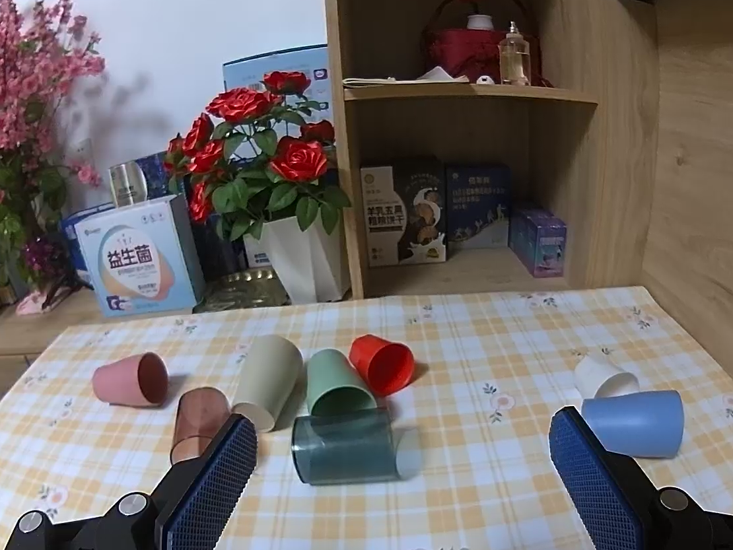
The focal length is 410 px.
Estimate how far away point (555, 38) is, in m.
0.63
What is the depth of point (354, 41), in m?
0.77
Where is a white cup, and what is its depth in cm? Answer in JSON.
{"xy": [598, 379], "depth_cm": 40.8}
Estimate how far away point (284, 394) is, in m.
0.45
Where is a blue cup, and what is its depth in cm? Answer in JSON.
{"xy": [642, 423], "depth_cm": 33.6}
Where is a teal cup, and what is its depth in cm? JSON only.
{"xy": [338, 391], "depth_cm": 43.3}
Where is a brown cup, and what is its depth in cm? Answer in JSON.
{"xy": [133, 381], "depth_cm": 43.8}
